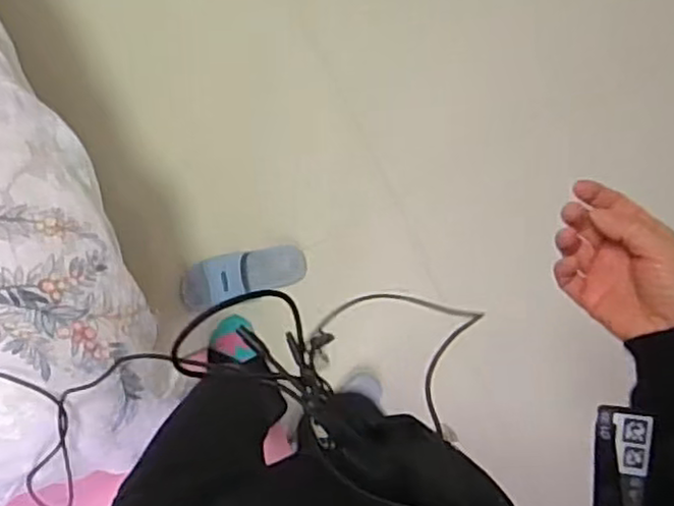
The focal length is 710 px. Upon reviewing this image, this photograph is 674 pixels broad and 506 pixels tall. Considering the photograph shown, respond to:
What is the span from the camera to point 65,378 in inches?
32.86

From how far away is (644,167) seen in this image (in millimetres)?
1899

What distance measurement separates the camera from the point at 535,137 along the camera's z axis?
2.003 metres

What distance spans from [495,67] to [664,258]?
5.587ft

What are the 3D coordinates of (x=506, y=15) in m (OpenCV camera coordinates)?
(0.459, -0.626, 2.051)

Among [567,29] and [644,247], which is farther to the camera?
[567,29]

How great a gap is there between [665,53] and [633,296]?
1.447 meters

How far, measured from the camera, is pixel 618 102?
1874 millimetres

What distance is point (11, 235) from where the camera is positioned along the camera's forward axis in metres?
0.828

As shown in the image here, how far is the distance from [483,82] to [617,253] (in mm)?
1656

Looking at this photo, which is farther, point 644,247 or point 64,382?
point 64,382

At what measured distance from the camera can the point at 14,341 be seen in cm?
80.6

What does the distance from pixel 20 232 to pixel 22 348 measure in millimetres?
137

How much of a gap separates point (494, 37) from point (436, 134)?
11.65 inches

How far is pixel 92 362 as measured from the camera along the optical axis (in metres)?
0.858

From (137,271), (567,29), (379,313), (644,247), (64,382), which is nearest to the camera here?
(644,247)

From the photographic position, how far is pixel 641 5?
1754 mm

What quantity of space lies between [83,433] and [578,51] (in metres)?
1.590

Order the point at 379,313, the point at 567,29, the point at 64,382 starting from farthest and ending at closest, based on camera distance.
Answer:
the point at 567,29
the point at 379,313
the point at 64,382

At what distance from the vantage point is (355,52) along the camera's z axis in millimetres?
2158

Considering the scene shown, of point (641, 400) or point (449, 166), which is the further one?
point (449, 166)

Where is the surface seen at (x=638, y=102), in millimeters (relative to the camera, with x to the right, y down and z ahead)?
(745, -357, 1841)

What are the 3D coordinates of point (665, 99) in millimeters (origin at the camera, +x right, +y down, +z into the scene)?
(782, -352, 1780)
